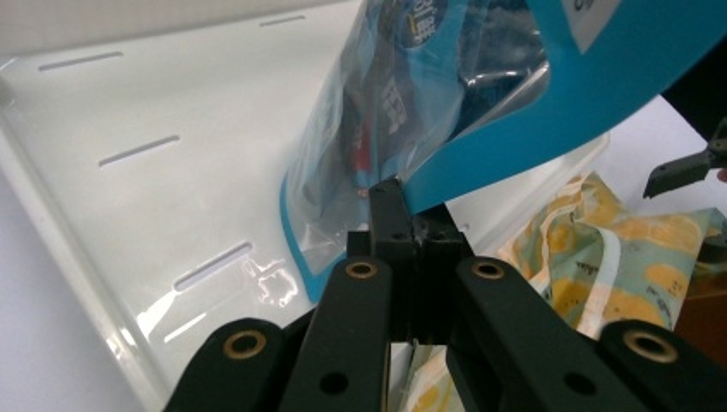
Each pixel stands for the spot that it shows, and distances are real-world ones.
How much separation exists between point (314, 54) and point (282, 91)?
0.042 meters

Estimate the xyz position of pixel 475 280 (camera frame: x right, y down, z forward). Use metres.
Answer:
(0.021, 0.014, 0.070)

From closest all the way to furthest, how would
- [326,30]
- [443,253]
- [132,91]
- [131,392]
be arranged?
[443,253]
[131,392]
[132,91]
[326,30]

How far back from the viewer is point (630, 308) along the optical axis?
0.147 meters

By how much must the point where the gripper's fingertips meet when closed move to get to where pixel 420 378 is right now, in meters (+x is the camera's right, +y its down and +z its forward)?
(0.013, 0.066, 0.035)

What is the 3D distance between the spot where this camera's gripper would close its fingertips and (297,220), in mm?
78

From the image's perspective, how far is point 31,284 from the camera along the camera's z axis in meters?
0.136

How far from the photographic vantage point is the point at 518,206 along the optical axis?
24.4 cm

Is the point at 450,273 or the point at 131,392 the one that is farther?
the point at 131,392

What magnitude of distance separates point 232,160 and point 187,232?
0.043m

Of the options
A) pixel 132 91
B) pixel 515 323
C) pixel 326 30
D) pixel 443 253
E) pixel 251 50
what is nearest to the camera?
pixel 515 323

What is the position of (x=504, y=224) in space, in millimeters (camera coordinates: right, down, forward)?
(82, 10, 215)

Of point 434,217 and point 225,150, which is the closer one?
point 434,217

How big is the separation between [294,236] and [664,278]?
0.165 meters

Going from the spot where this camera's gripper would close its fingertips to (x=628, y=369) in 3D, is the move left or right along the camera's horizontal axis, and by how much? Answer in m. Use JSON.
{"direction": "right", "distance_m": 0.027}

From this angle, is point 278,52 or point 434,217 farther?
point 278,52

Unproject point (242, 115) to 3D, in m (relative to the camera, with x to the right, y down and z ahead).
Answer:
(-0.064, -0.048, 0.198)

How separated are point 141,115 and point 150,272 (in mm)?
77

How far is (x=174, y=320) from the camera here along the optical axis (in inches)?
5.71

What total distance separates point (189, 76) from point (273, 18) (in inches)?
2.93

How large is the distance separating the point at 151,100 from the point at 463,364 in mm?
184

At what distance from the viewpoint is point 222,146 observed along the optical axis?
0.185 m

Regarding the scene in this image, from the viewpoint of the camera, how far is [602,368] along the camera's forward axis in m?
0.049

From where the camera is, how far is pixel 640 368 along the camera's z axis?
5.1 centimetres

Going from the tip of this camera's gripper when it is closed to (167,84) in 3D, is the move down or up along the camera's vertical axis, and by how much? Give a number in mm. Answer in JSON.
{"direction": "up", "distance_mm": 64}

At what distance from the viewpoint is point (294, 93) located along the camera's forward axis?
0.713 ft

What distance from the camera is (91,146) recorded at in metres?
0.162
